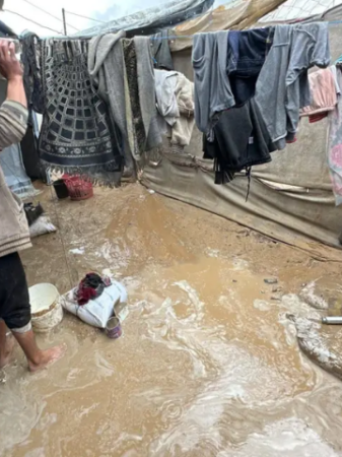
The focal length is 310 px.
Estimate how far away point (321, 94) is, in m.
2.10
